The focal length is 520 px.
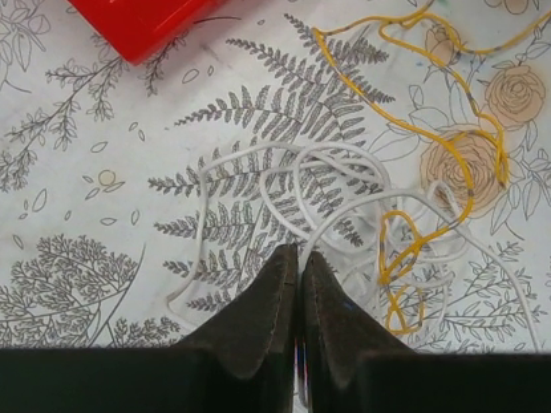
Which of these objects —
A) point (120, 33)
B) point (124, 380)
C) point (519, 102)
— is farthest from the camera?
point (519, 102)

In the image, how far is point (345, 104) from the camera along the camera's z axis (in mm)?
230

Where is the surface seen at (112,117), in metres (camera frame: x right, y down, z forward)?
(-0.072, -0.040, 0.236)

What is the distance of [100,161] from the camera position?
0.776 feet

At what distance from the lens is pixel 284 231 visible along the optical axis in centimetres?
23.4

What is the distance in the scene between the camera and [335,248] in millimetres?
233

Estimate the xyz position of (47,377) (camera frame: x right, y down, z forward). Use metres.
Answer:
(-0.014, 0.011, 0.034)

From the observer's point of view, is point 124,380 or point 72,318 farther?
point 72,318

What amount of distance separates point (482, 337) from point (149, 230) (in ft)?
0.518

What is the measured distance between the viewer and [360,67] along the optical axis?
0.750 feet

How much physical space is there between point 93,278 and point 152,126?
73 mm

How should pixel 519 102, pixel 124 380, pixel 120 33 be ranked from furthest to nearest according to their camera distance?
pixel 519 102, pixel 120 33, pixel 124 380

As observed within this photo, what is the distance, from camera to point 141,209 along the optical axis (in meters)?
0.237

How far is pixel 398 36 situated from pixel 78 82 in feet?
0.473

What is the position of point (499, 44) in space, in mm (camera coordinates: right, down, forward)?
(100, -72, 225)

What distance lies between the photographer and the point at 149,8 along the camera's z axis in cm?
19.3

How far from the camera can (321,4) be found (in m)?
0.229

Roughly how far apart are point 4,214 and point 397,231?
177 millimetres

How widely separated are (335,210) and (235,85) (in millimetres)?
71

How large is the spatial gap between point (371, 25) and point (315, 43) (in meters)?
0.026

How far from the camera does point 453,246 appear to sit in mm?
230
